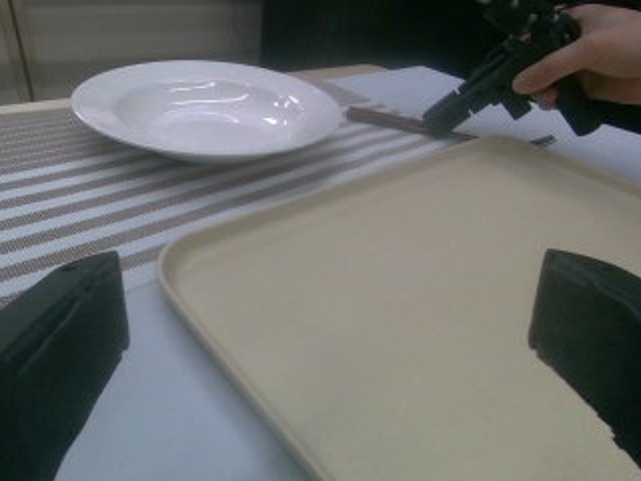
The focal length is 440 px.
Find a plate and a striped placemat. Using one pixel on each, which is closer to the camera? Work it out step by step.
Plate: pixel (219, 113), depth ≈ 41.1 cm
Striped placemat: pixel (13, 195), depth ≈ 27.7 cm
Comparison: 27.7 < 41.1
Closer: striped placemat
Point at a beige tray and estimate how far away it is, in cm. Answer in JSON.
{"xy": [351, 295], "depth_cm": 22.8}
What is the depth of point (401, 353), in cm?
19.9
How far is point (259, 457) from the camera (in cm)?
15.7
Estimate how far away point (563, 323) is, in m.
0.082
